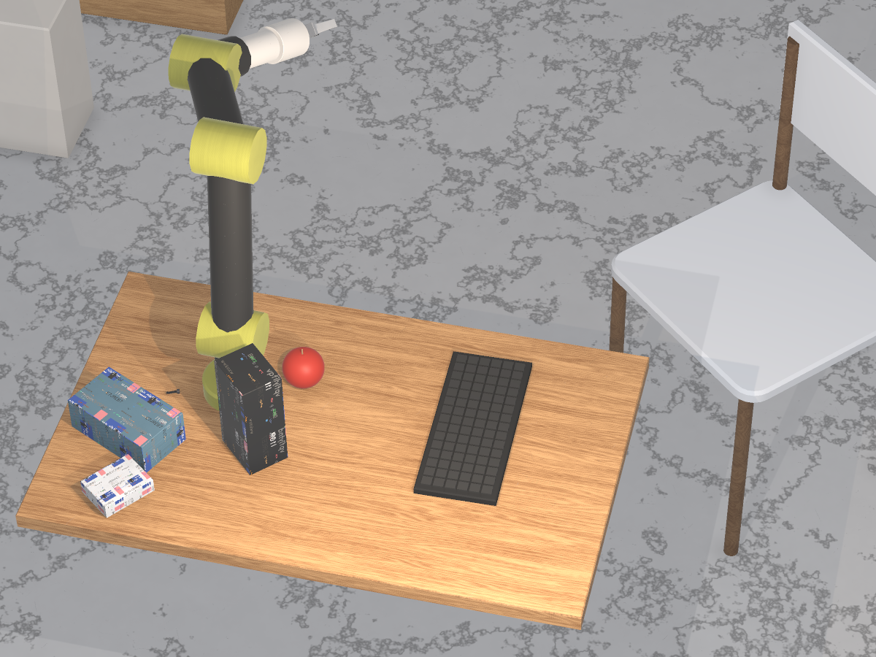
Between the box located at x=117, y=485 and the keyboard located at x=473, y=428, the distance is two feet.
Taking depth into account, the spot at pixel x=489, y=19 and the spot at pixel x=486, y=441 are seven feet apart.
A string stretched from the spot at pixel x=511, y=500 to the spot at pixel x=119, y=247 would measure six feet.
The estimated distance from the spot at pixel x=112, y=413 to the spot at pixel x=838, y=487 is five feet.
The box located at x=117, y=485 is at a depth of thirteen feet.
